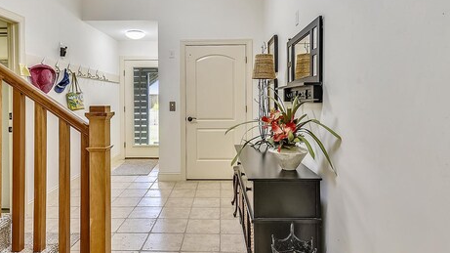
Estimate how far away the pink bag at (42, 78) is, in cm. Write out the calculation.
Opposite edges: (44, 64), (44, 93)
Real size ≈ 30.4 cm
Size in the image = 93 - 64 = 29 px
Focal length ≈ 310 px
Distance from the camera = focal length × real size / size in the image = 310 × 30.4 / 29 = 325.0 cm
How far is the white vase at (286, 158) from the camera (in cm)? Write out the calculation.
Opposite edges: (271, 154), (307, 151)
Real size ≈ 21.3 cm
Size in the image = √((307 - 271)² + (154 - 151)²) = 36 px
Distance from the camera = focal length × real size / size in the image = 310 × 21.3 / 36 = 183.4 cm
